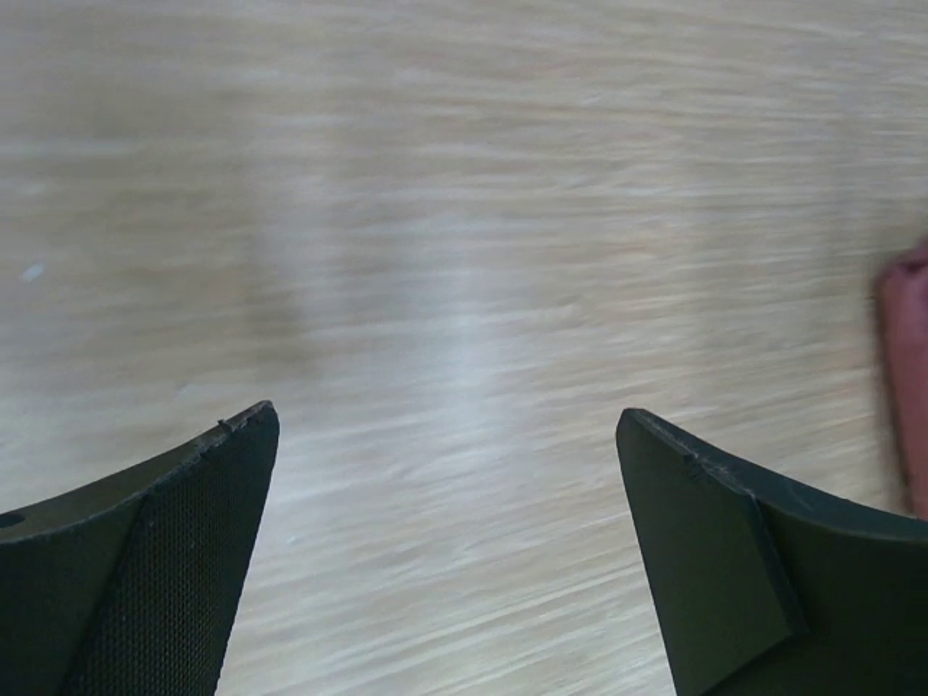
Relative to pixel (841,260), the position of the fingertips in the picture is lower.
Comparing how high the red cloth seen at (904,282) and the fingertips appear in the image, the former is higher.
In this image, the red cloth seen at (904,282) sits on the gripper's right.
